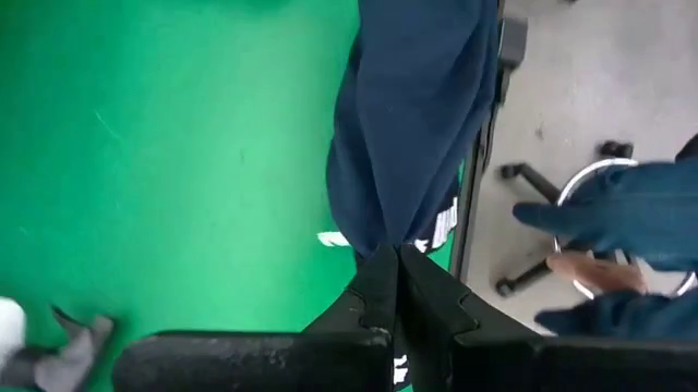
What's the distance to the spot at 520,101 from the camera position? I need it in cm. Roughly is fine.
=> about 129 cm
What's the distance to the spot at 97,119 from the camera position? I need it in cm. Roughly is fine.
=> about 34 cm
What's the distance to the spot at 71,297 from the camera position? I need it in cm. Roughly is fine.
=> about 32 cm
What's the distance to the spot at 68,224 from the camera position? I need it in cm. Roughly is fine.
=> about 33 cm
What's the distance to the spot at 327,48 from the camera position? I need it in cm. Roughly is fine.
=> about 37 cm
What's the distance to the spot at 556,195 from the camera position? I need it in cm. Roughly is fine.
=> about 115 cm
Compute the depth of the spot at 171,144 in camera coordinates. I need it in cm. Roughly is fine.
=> about 35 cm
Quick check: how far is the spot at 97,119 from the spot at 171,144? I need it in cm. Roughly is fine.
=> about 8 cm
